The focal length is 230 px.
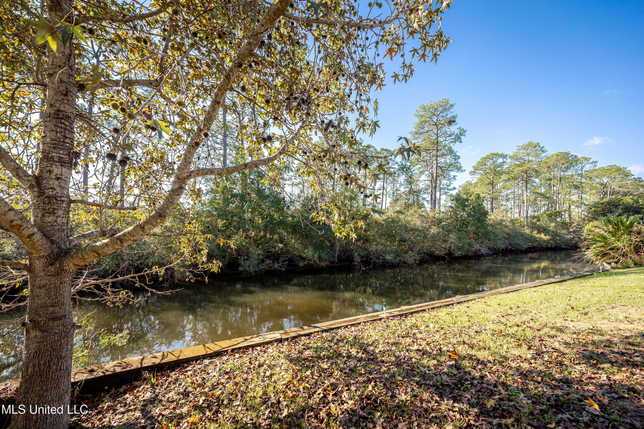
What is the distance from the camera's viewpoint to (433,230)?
17969 mm

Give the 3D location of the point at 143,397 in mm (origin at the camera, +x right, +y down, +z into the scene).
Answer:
(-2040, 2102, 2654)

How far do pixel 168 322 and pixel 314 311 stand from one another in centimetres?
426

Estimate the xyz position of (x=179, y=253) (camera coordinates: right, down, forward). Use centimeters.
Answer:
(-279, 77, 453)

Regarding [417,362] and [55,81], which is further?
[417,362]

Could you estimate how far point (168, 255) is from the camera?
9180 millimetres

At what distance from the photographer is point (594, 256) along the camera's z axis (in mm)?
10344

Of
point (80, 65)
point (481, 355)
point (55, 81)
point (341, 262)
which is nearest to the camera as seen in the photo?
point (55, 81)

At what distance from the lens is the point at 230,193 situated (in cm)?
1190

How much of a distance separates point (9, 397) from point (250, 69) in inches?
169

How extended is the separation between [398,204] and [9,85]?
62.8 ft

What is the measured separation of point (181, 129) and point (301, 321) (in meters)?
5.60

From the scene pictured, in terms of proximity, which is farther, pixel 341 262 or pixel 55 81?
pixel 341 262

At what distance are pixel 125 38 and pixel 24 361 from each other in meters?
3.56

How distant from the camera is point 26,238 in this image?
182 centimetres

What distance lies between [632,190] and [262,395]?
5185 cm

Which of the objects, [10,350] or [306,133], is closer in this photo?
[306,133]

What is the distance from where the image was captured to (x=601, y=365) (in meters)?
2.75

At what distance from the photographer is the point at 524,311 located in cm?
488

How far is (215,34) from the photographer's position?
2727 millimetres

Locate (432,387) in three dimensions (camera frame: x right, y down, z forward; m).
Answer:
(1.19, 1.87, 2.51)

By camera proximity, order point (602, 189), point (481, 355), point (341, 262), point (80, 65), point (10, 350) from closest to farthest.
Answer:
point (80, 65)
point (481, 355)
point (10, 350)
point (341, 262)
point (602, 189)

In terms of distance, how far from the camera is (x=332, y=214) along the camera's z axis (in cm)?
357
